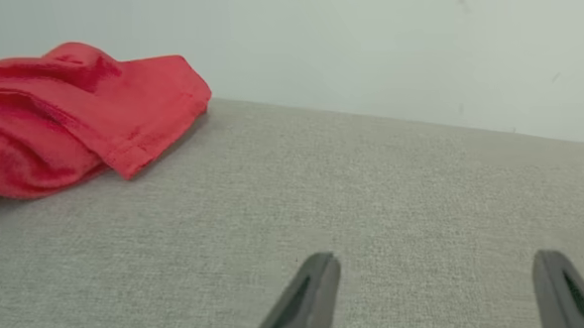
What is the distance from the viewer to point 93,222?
0.28 metres

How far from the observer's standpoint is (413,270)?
244 mm

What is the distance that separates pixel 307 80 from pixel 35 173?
18.25 inches

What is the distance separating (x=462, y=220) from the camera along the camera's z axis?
0.919 ft

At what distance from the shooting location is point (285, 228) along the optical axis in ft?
0.90

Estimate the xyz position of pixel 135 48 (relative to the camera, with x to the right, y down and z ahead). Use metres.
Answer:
(-0.200, -0.153, 0.726)

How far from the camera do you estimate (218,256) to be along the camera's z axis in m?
0.26

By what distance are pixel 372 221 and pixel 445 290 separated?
0.213 ft

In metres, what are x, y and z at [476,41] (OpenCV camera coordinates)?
(0.252, -0.174, 0.652)

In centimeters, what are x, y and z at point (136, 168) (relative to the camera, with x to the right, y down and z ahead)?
(-8.7, 0.3, 31.6)

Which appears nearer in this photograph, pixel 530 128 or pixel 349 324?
pixel 349 324

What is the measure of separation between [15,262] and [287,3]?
0.49 m

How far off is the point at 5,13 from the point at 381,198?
63.0 centimetres

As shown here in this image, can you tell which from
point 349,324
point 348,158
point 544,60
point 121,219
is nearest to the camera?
point 349,324

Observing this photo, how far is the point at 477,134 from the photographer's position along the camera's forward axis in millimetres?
400

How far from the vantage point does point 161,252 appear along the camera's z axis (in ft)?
0.86

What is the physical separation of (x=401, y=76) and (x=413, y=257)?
0.48 m

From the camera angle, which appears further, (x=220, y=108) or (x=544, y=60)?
(x=544, y=60)

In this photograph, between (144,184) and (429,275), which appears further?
(144,184)

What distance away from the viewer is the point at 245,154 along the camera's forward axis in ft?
1.16

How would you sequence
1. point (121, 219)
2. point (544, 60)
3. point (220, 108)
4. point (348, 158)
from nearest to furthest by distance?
point (121, 219) < point (348, 158) < point (220, 108) < point (544, 60)

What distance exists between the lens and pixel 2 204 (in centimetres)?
29.6

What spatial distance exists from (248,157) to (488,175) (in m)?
0.17
